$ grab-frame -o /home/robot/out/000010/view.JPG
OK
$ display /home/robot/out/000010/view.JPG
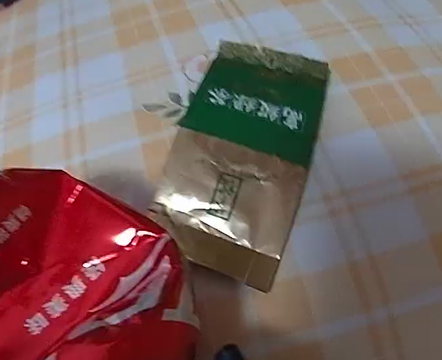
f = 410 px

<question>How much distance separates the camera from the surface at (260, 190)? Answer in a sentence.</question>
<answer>Along the camera's viewing axis, the surface at (260, 190) is 6.3 inches out.</answer>
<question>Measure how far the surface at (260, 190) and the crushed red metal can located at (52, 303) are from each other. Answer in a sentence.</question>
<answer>The segment joining the surface at (260, 190) and the crushed red metal can located at (52, 303) has a length of 3.5 inches.</answer>
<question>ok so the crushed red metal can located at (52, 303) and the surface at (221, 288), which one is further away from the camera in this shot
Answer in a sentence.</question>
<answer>Measured from the camera, the farther of the crushed red metal can located at (52, 303) and the surface at (221, 288) is the surface at (221, 288).</answer>
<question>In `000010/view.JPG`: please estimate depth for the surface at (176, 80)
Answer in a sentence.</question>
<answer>From where the picture was taken, the surface at (176, 80) is about 8.4 inches away.</answer>
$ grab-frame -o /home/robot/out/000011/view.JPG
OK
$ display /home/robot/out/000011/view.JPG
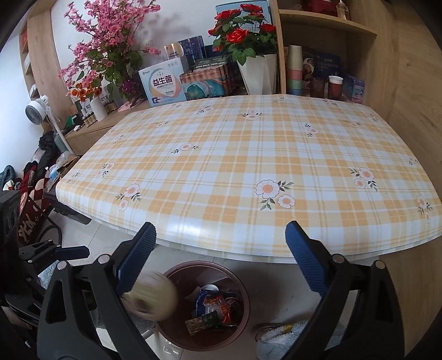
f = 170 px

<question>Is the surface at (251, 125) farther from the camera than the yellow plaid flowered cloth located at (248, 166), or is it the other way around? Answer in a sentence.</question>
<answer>Ranking the surface at (251, 125) and the yellow plaid flowered cloth located at (248, 166) by depth, the farther comes out as the surface at (251, 125).</answer>
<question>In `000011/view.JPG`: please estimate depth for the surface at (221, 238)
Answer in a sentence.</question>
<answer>The distance between the lens and the surface at (221, 238) is 9.0 inches.</answer>
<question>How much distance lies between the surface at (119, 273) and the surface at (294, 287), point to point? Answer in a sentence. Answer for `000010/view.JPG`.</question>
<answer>The real-world distance between the surface at (119, 273) and the surface at (294, 287) is approximately 2.6 inches.</answer>
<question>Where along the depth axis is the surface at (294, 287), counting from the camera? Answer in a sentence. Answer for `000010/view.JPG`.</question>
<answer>The photo places the surface at (294, 287) at a depth of 5.7 inches.</answer>
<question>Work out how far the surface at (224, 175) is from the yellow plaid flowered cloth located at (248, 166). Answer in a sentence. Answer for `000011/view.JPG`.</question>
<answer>The real-world distance between the surface at (224, 175) and the yellow plaid flowered cloth located at (248, 166) is approximately 1.9 inches.</answer>
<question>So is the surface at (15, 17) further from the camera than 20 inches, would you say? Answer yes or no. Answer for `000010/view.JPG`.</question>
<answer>no</answer>
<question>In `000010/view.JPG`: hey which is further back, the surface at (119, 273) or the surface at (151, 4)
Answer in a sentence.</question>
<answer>Between the surface at (151, 4) and the surface at (119, 273), the one that lies farther from the camera is the surface at (151, 4).</answer>
